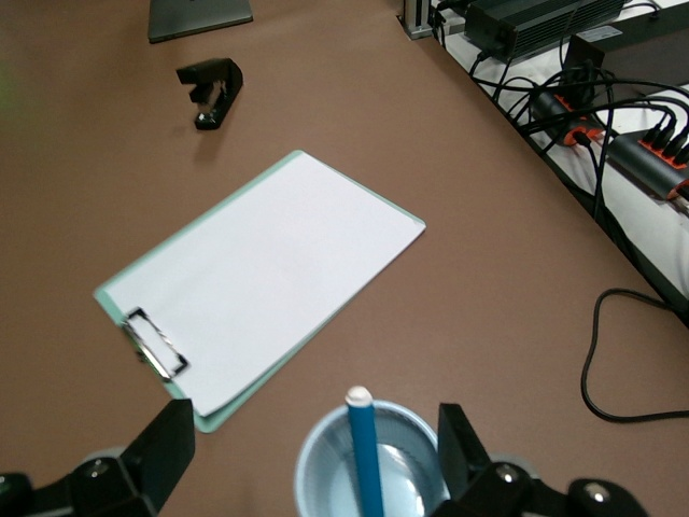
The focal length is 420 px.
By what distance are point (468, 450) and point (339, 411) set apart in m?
0.155

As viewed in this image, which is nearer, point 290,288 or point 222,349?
point 222,349

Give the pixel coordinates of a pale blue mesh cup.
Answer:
(324,458)

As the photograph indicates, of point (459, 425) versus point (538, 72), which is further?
point (538, 72)

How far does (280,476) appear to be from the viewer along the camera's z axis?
32.8 cm

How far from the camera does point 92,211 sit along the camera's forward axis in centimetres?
53.8

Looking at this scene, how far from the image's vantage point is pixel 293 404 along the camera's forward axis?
0.362 m

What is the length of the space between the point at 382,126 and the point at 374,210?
166mm

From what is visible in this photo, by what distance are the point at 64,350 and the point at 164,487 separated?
37.1 centimetres

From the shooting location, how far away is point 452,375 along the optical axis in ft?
1.194

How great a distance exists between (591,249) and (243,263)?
14.57 inches

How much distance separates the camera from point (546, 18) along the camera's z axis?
0.636m

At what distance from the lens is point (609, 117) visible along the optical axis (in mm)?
473

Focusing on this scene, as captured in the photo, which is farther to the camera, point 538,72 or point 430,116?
point 538,72

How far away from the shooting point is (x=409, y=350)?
15.03 inches

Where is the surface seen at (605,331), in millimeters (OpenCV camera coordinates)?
(235, 64, 376)

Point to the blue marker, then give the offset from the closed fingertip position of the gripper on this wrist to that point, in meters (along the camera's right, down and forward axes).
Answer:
(365, 453), offset (0.022, 0.053, 0.078)

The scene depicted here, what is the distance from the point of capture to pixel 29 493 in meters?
0.103

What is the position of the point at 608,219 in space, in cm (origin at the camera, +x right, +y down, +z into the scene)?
(29.2, -4.6, 46.1)
